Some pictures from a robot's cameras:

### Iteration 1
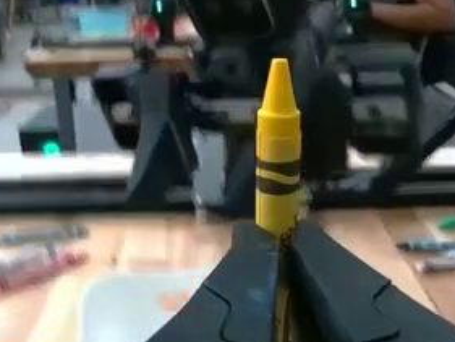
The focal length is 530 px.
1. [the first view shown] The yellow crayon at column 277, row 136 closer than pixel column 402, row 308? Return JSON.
{"estimate": false}
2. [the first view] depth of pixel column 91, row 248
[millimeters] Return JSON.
{"estimate_mm": 514}

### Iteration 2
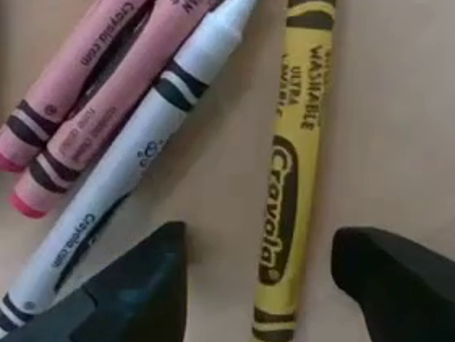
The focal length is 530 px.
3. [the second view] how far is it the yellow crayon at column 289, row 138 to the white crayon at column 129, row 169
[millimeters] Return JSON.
{"estimate_mm": 28}
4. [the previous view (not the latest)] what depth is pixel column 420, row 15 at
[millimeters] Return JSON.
{"estimate_mm": 1670}

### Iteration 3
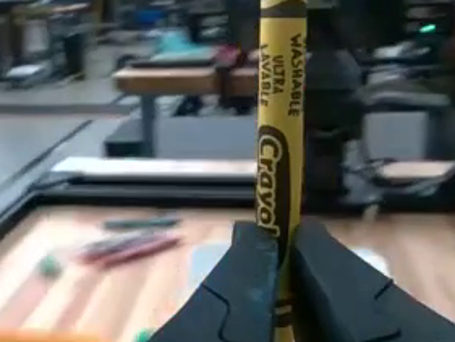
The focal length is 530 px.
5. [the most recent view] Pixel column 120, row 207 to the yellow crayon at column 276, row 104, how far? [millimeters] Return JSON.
{"estimate_mm": 587}
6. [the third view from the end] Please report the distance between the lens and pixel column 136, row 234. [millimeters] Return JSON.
{"estimate_mm": 538}
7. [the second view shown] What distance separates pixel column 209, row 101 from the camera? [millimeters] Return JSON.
{"estimate_mm": 94}
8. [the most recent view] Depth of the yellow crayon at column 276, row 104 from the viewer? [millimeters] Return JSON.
{"estimate_mm": 97}
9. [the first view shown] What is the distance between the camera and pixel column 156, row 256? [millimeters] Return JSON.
{"estimate_mm": 498}
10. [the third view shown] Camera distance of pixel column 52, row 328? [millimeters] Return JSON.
{"estimate_mm": 441}
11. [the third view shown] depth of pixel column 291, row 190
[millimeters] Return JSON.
{"estimate_mm": 100}
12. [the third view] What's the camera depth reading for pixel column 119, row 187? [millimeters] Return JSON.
{"estimate_mm": 698}
